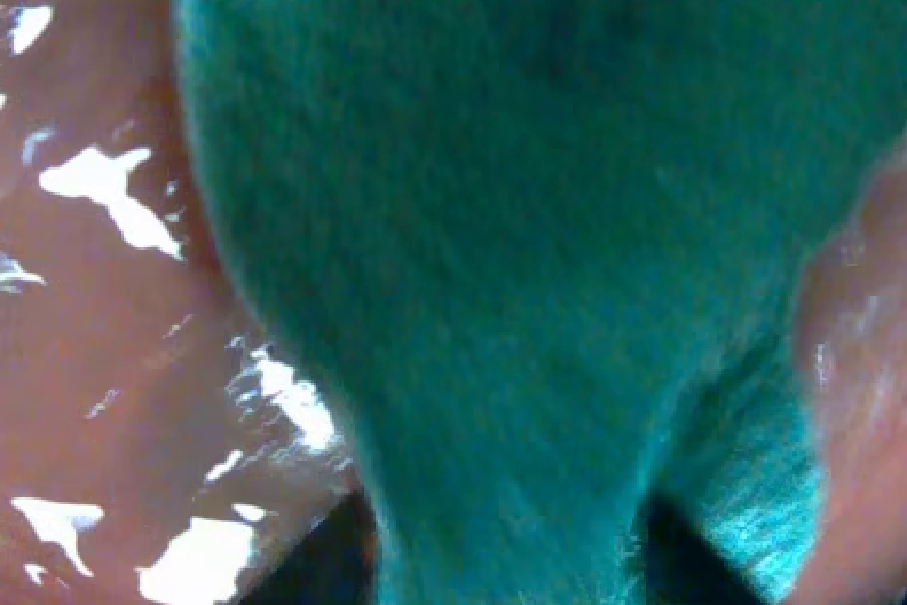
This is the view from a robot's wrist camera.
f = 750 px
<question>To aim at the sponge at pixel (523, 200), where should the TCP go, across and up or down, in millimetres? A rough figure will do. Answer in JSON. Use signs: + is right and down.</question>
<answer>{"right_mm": 3, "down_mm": -43}</answer>
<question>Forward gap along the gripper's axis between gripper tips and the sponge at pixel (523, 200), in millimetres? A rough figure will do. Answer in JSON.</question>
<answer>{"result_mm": 6}</answer>
